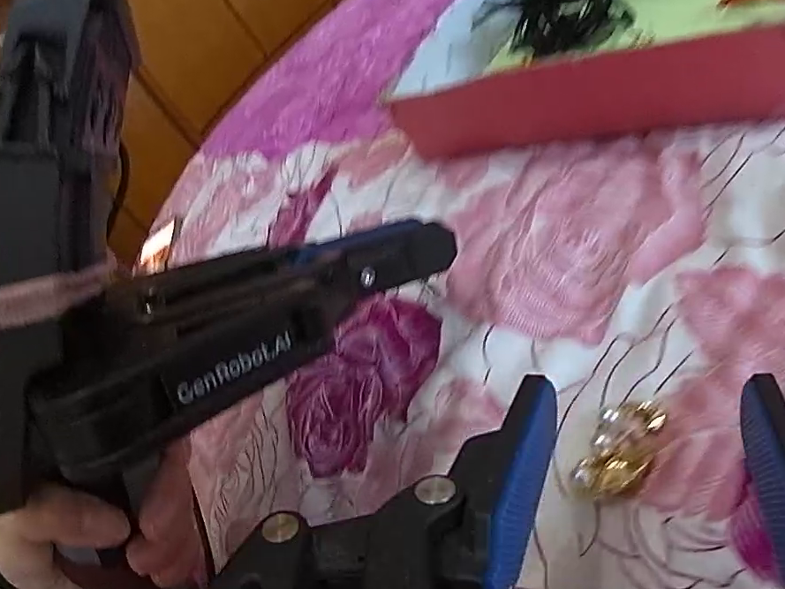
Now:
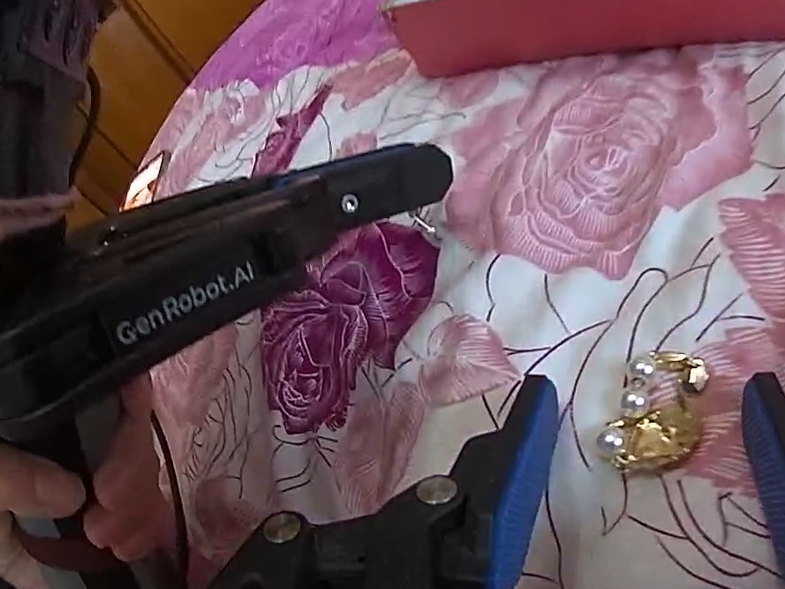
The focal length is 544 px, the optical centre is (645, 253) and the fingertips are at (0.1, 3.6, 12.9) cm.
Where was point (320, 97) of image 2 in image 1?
[328, 177]
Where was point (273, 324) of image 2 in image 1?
[297, 384]
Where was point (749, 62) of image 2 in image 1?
[704, 147]
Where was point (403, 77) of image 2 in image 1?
[403, 159]
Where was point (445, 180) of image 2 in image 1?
[449, 254]
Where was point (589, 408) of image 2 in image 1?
[567, 451]
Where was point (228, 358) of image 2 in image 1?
[255, 414]
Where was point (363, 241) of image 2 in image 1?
[376, 313]
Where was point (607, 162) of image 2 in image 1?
[582, 243]
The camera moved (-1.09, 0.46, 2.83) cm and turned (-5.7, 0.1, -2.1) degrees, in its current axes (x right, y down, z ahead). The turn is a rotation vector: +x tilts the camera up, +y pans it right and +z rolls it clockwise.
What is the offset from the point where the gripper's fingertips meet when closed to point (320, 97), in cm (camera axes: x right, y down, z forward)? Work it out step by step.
In image 1: (328, 177)
Lens distortion: too large to triangulate
Depth ≈ 26.4 cm
Right of the camera ≈ -18.7 cm
Down from the camera ≈ -9.0 cm
Offset = (right, down, depth) - fingertips = (-18.7, -9.0, 26.4) - (0.1, 3.6, 12.9) = (-18.8, -12.6, 13.5) cm
Would closing now pinch that exact spot? no
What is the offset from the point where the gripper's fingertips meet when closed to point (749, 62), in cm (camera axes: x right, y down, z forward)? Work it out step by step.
In image 1: (704, 147)
Lens distortion: too large to triangulate
Depth ≈ 17.9 cm
Right of the camera ≈ 3.6 cm
Down from the camera ≈ -6.7 cm
Offset = (right, down, depth) - fingertips = (3.6, -6.7, 17.9) - (0.1, 3.6, 12.9) = (3.5, -10.3, 5.0) cm
Would closing now pinch that exact spot? no
